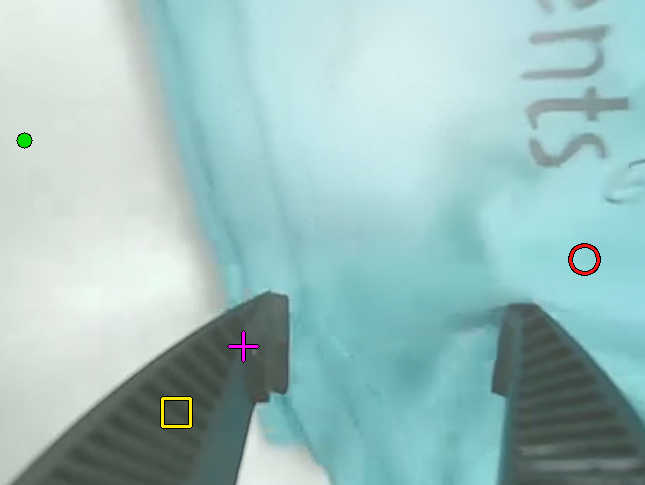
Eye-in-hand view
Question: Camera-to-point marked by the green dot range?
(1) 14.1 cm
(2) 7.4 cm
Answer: (1)

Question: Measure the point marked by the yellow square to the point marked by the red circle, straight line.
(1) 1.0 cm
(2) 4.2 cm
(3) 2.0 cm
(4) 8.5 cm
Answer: (4)

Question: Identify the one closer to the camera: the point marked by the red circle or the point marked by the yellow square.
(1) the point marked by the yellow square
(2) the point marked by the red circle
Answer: (1)

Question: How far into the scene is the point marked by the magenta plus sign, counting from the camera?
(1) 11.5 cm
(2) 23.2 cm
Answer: (1)

